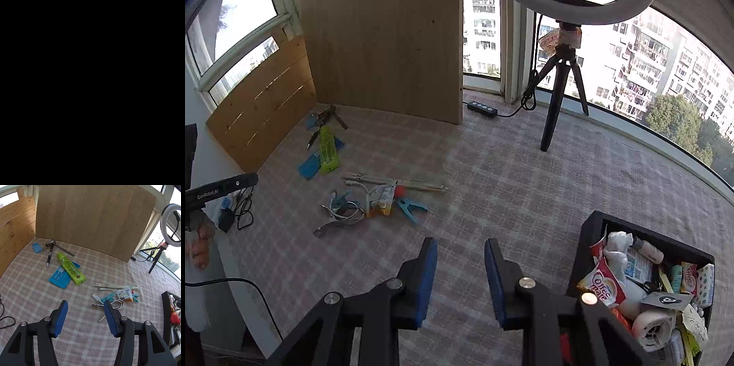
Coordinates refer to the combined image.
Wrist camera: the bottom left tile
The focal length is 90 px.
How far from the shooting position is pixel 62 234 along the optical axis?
1.236 feet

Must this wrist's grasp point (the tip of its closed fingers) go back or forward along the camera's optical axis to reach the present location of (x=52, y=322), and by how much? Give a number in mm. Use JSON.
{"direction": "back", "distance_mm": 61}

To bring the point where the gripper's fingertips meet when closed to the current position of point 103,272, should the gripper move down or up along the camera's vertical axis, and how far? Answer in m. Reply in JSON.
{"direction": "up", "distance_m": 0.051}

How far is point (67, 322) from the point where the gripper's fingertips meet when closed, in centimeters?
13.9

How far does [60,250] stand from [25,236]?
0.229 m

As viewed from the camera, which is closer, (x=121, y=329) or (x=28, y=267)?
(x=121, y=329)

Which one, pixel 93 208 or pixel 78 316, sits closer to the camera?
pixel 78 316

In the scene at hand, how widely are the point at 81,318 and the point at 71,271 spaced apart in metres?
0.163

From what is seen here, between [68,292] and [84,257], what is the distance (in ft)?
0.581

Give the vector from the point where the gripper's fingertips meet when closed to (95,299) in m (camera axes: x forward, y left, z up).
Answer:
(0.139, -0.024, -0.037)

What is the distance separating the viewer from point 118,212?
10.82 inches

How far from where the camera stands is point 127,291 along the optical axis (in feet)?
0.960

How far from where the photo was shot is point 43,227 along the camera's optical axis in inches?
13.83

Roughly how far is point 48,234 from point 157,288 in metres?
0.681

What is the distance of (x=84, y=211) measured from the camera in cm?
29.1

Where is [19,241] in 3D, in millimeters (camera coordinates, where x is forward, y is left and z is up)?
(293, 349, 175)

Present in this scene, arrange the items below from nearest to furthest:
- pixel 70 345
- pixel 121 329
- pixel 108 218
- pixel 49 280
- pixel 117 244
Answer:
pixel 121 329
pixel 70 345
pixel 49 280
pixel 108 218
pixel 117 244

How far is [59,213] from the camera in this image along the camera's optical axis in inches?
11.87

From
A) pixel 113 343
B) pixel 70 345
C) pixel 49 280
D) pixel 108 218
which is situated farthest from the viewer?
pixel 108 218

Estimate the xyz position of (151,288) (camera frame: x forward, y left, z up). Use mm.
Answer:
(370, -329, -65)

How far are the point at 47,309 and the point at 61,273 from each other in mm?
136

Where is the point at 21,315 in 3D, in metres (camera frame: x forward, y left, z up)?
(0.179, 0.216, -0.123)

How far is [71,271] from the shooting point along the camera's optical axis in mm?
299

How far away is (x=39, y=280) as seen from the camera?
262 millimetres

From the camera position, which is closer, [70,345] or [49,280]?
[70,345]

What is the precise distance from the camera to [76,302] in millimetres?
254
